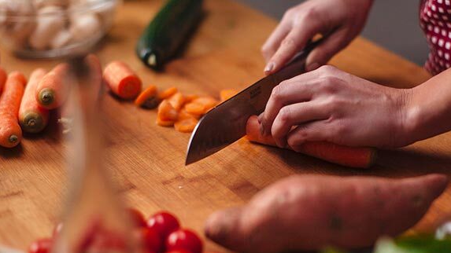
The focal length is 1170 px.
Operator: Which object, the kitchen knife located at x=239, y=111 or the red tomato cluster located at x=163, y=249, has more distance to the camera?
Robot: kitchen knife
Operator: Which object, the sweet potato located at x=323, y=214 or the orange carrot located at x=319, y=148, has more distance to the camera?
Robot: orange carrot
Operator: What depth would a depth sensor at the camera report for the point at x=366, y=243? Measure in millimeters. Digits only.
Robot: 959
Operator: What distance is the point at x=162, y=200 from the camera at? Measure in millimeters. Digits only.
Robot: 1058
